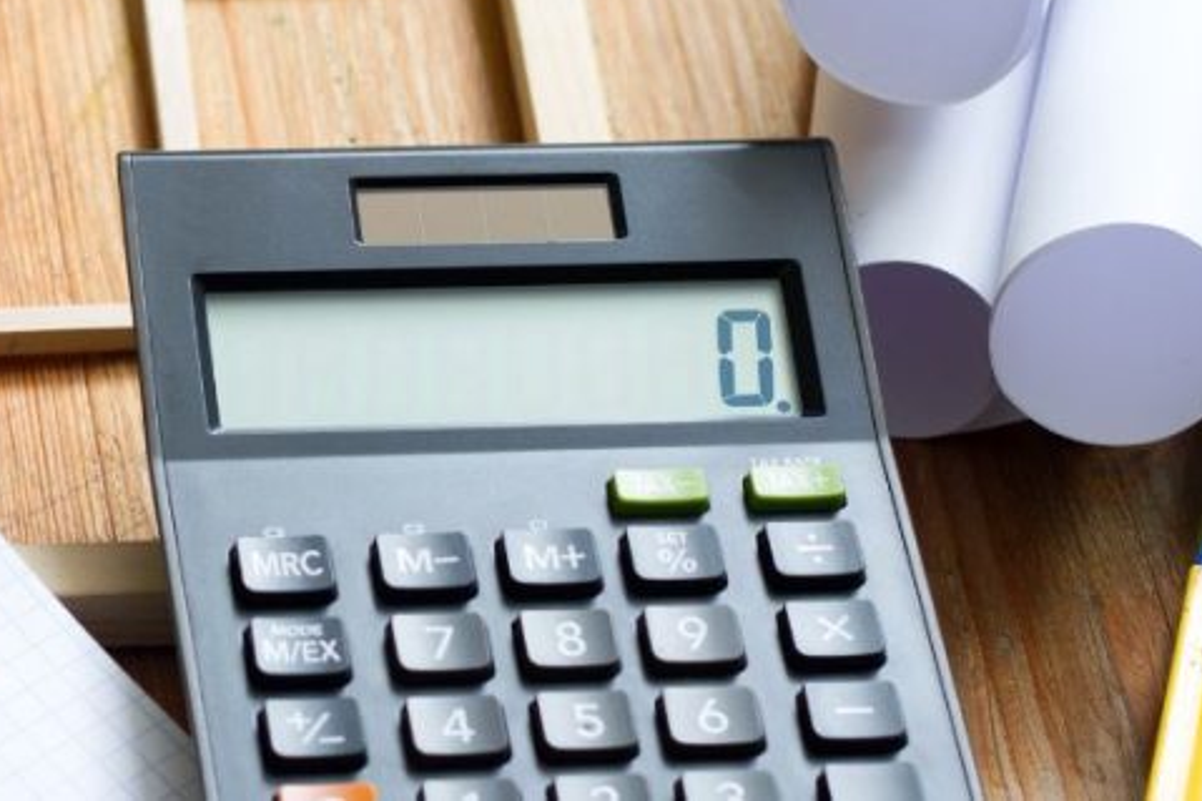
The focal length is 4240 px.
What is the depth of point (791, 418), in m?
0.68
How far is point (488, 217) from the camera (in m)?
0.69
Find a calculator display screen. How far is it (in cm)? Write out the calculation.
Position in the image: (500, 357)
Endpoints: (212, 362), (794, 352)
Size in the image = √((794 - 212)² + (362 - 352)²) = 582 px
Actual size ≈ 9.4 cm
Distance from the camera = focal length × actual size / size in the image = 4240 × 9.4 / 582 = 68.5 cm
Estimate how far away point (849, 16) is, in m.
0.69
